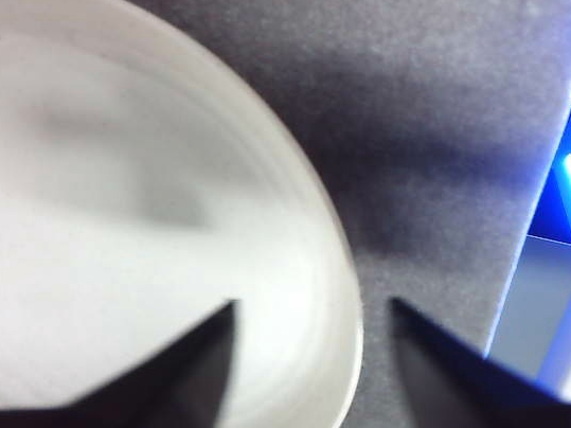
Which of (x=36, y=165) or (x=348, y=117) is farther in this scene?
(x=36, y=165)

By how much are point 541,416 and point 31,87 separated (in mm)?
167

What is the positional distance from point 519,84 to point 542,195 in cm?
4.0

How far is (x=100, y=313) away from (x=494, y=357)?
150 mm

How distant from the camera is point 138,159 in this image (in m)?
0.162

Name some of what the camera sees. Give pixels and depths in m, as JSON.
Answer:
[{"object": "yellow plate", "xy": [95, 206], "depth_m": 0.175}]

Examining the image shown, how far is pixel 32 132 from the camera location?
16.9 centimetres

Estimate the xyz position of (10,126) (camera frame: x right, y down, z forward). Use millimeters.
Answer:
(-93, -30, 171)

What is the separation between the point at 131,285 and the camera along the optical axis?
0.186 meters

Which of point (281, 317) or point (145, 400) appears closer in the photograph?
point (145, 400)

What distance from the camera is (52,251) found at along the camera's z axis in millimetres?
190

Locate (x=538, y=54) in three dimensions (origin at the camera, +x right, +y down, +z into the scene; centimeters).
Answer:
(6.6, -4.2, 12.2)

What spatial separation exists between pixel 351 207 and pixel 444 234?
3.1cm

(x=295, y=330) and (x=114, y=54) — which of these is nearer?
(x=114, y=54)

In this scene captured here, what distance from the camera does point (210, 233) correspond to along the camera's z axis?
0.167m

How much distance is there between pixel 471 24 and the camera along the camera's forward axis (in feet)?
0.408

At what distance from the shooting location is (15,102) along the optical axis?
165 millimetres

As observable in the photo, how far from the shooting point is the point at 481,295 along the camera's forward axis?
154 mm
